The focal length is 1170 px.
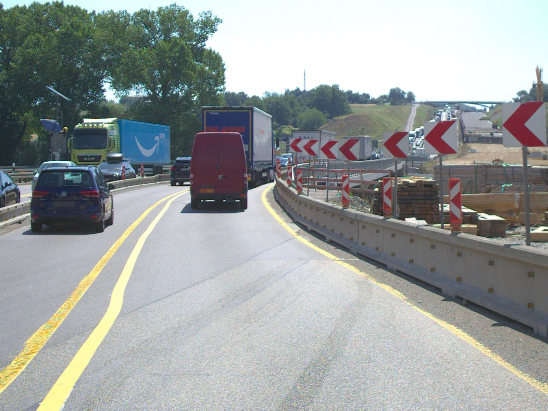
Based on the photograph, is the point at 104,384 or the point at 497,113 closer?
the point at 104,384

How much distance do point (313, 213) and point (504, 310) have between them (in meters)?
21.1

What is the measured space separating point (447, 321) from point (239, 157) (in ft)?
88.3

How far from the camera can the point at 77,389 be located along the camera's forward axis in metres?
8.53

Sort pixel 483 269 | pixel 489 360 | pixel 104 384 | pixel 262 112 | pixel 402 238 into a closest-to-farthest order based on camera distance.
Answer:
pixel 104 384
pixel 489 360
pixel 483 269
pixel 402 238
pixel 262 112

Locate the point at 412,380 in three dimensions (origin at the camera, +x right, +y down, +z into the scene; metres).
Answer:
(1.05, 1.32, 8.91)

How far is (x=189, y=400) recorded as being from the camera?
8.23 meters

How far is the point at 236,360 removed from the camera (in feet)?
32.4

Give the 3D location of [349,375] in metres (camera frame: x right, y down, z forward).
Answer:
(0.59, 1.31, 9.11)

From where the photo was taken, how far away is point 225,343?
1085 centimetres

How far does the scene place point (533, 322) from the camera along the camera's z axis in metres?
11.7

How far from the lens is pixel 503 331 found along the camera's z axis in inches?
457

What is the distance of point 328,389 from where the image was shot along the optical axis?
28.1 feet

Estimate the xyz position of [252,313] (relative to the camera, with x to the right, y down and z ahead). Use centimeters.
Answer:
(-24, 120, 1316)

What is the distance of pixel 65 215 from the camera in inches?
1096

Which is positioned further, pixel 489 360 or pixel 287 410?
pixel 489 360

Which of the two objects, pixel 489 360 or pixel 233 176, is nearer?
pixel 489 360

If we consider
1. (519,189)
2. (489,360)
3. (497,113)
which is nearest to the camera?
(489,360)

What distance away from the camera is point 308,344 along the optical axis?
35.4ft

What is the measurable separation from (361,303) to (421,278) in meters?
3.37

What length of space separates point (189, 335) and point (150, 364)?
1.92 meters

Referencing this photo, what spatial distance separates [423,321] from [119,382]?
444 cm

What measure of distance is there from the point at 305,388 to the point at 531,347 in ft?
9.25
